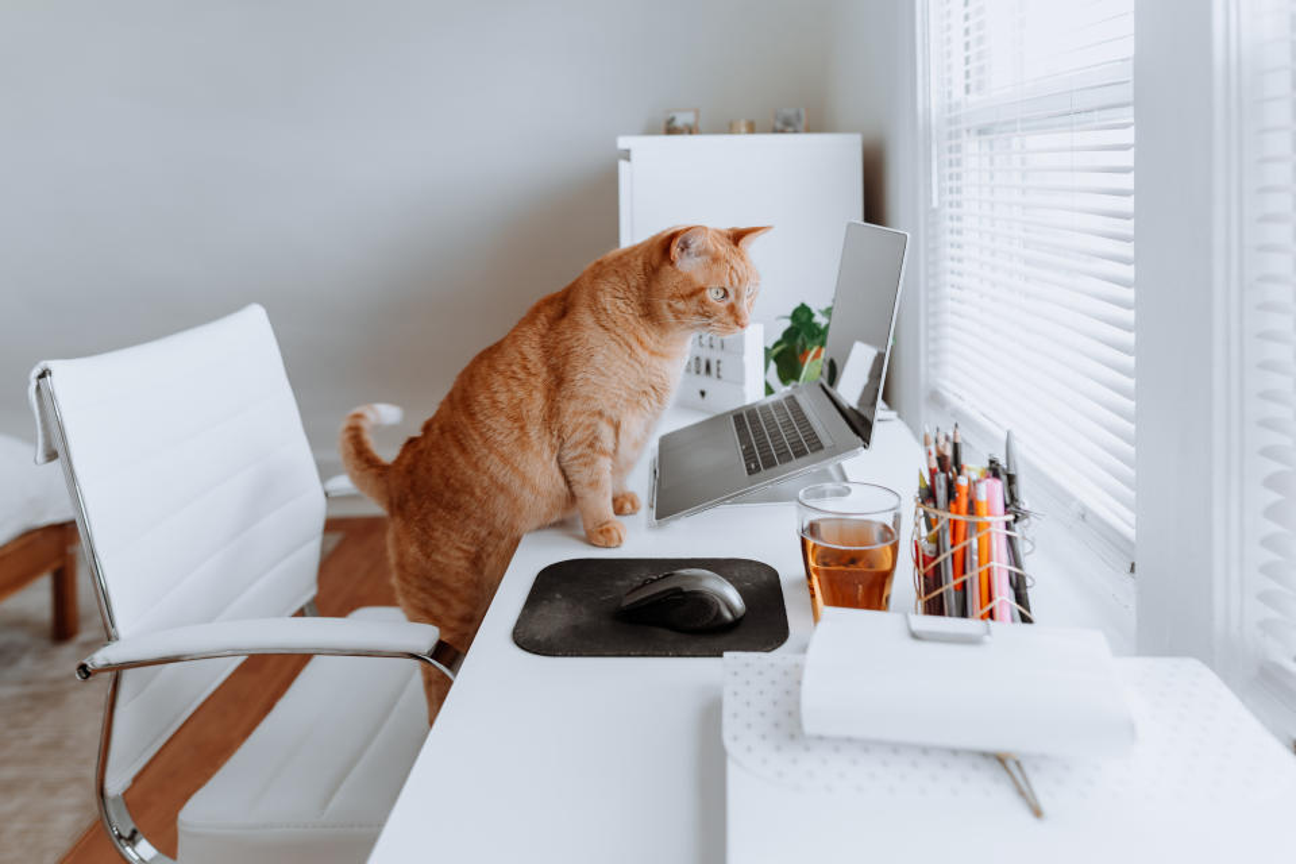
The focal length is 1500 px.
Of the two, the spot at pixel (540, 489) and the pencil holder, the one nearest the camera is the pencil holder.
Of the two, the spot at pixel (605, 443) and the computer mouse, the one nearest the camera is the computer mouse.
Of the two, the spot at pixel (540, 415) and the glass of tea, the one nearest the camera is the glass of tea.
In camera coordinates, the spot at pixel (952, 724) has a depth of 903 millimetres.
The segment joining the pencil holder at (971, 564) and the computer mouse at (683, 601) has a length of 220 millimetres.
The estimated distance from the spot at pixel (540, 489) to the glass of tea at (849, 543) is 383 millimetres.
